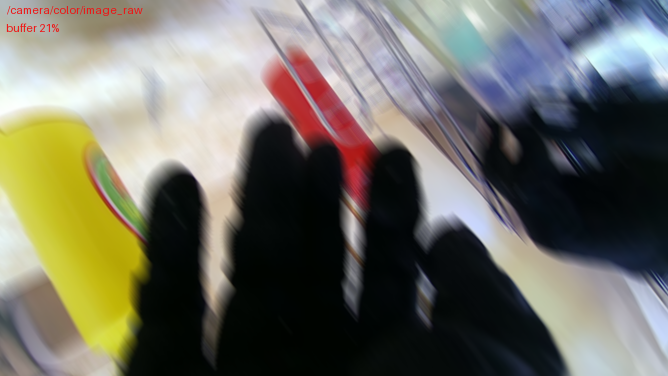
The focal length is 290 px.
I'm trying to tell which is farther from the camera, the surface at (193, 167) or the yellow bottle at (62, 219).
The surface at (193, 167).
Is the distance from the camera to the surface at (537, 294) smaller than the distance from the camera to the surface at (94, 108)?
No.
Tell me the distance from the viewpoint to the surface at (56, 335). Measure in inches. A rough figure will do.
About 12 inches.
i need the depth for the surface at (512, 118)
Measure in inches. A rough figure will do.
About 6 inches.
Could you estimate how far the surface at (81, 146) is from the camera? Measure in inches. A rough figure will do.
About 6 inches.
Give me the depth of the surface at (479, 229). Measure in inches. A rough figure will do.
About 24 inches.
